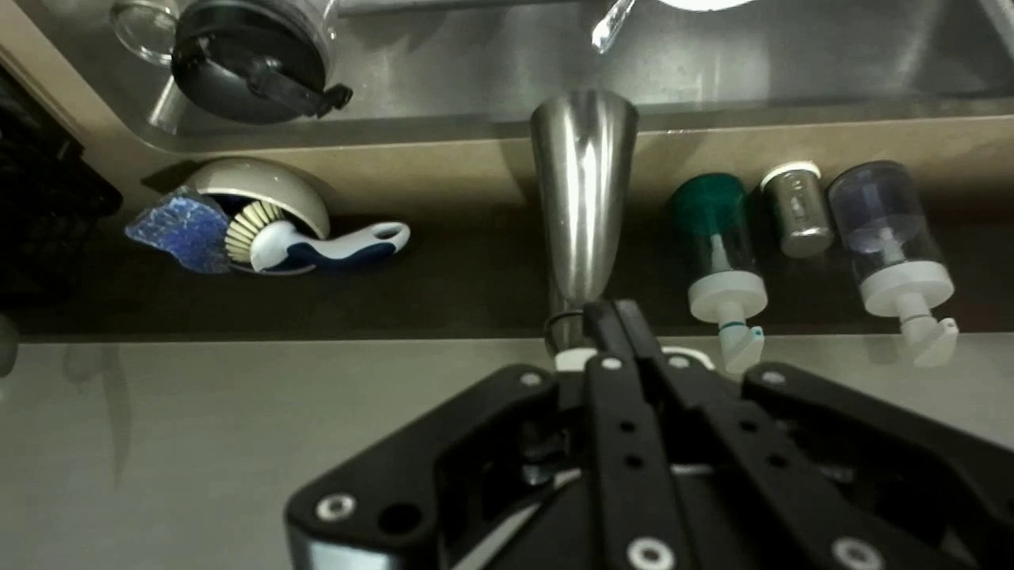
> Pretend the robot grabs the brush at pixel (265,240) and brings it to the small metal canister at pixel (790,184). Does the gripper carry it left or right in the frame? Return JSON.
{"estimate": "right"}
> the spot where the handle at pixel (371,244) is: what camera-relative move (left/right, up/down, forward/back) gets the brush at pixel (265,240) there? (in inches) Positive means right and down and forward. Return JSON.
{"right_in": 3.5, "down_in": 0.1, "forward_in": 0.6}
